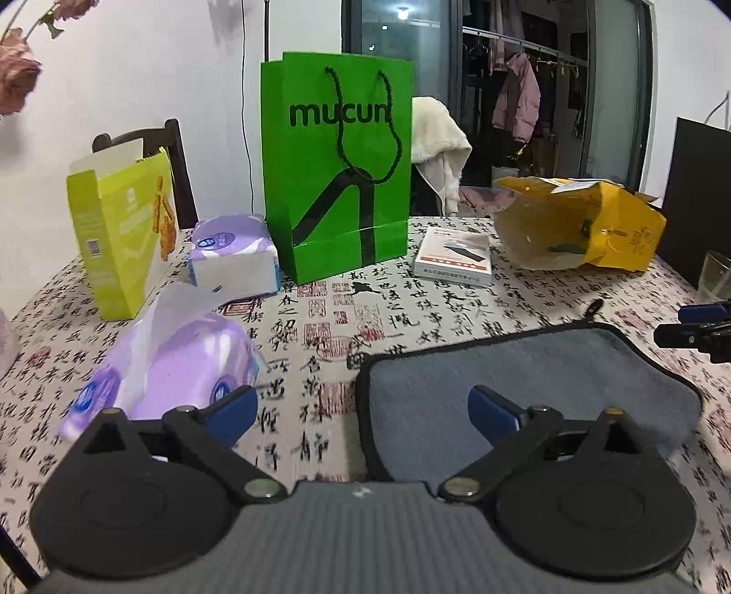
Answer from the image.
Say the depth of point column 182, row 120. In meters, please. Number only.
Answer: 0.966
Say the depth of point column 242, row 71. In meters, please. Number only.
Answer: 1.256
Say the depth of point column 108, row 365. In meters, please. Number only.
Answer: 0.176
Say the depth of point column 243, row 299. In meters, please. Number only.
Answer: 0.380
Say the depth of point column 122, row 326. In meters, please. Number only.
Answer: 0.330
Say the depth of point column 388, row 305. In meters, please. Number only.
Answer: 0.374
